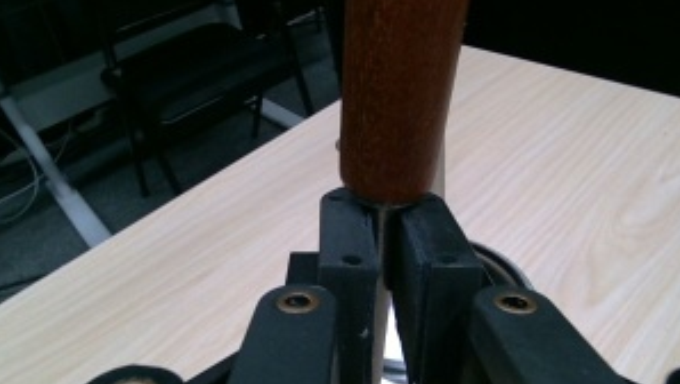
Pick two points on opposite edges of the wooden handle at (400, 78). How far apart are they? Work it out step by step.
Real size ≈ 2.0 cm
Edges: (342, 75), (453, 81)
Size in the image = √((453 - 342)² + (81 - 75)²) = 111 px
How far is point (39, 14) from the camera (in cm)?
141.0
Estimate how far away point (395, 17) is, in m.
0.077
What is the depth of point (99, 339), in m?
0.374
